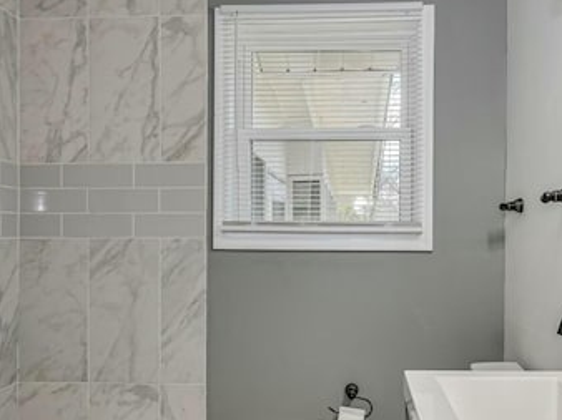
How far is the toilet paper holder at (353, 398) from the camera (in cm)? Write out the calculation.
Opposite edges: (344, 387), (372, 414)
Physical size ≈ 16.4 cm
Apparent size = sqrt((372 - 344)^2 + (414 - 387)^2) = 39 px
Focal length ≈ 560 px
Depth = focal length * physical size / apparent size = 560 * 16.4 / 39 = 235.5 cm
